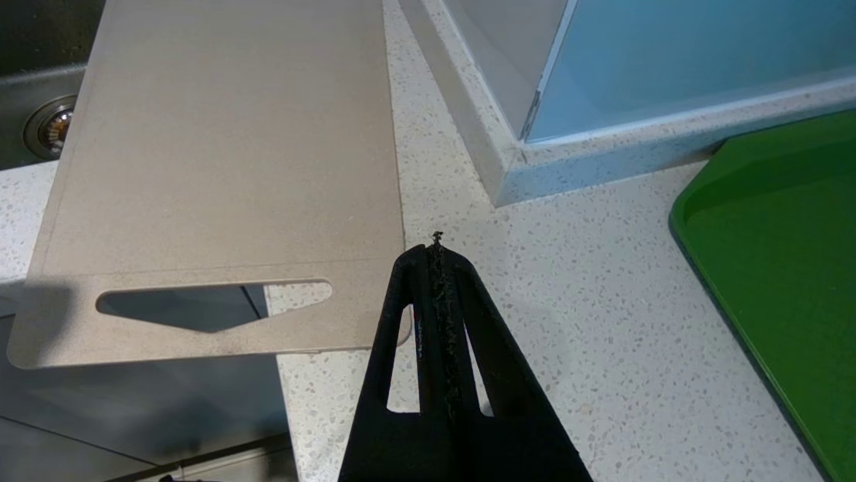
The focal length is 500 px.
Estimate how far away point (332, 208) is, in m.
0.36
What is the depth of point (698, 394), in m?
0.30
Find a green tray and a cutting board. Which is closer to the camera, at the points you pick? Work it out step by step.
Green tray: pixel (800, 269), depth ≈ 34.5 cm
Cutting board: pixel (228, 154), depth ≈ 38.2 cm
Depths: 34.5 < 38.2
Closer to the camera: green tray
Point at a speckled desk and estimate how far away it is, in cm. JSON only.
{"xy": [583, 347], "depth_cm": 31.6}
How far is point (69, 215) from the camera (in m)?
0.36
